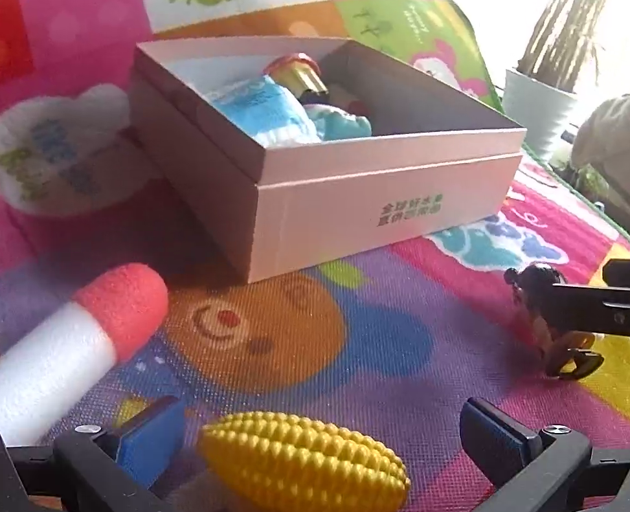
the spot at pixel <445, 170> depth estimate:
252 mm
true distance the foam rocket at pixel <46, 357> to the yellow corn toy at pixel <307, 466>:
87 mm
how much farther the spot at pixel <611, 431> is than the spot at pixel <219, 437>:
47 mm
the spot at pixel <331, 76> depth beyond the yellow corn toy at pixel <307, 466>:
282 mm
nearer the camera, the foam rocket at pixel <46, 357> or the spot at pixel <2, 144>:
The foam rocket at pixel <46, 357>
